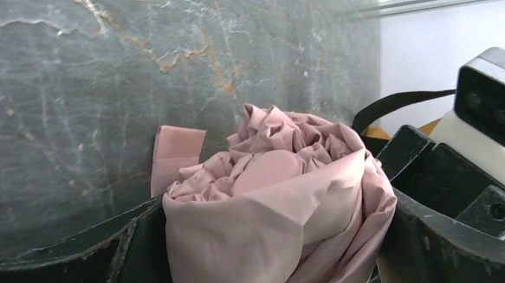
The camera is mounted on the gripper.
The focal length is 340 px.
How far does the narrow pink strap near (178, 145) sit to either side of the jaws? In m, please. That's 0.044 m to the left.
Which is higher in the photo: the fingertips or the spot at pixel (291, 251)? The fingertips are higher in the photo.
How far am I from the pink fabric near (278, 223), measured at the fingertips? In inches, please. 2.3 in, roughly.
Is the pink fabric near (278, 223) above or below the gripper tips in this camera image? The pink fabric near (278, 223) appears below the gripper tips in the camera image.
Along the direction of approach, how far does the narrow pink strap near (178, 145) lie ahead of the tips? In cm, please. 1.7 cm ahead.
